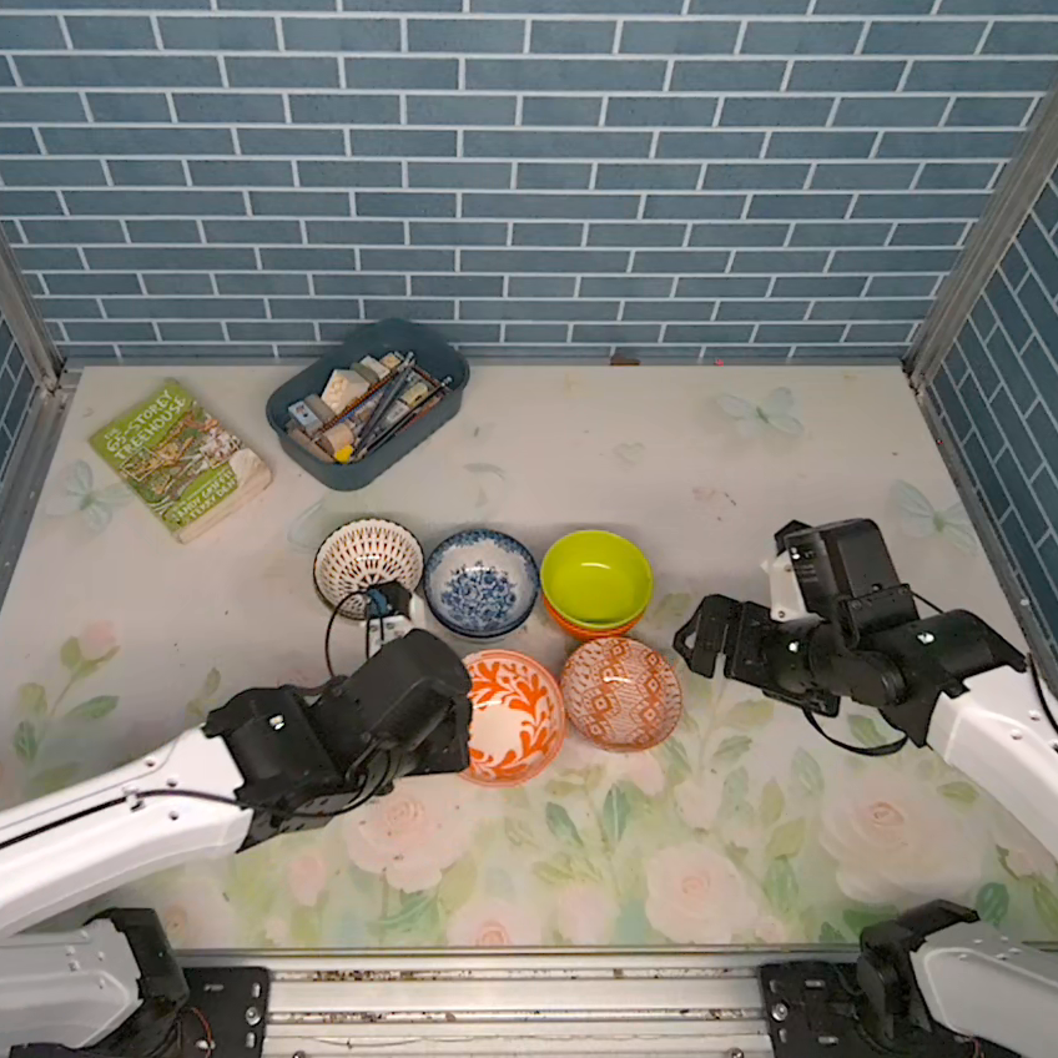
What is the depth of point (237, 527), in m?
1.067
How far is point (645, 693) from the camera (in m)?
0.917
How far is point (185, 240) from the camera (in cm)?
111.2
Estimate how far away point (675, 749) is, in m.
0.899
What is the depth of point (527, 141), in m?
1.013
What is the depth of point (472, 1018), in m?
0.765
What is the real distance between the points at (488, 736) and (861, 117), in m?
0.765
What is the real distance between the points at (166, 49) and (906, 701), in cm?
88.3
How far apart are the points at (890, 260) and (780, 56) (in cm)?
33.4
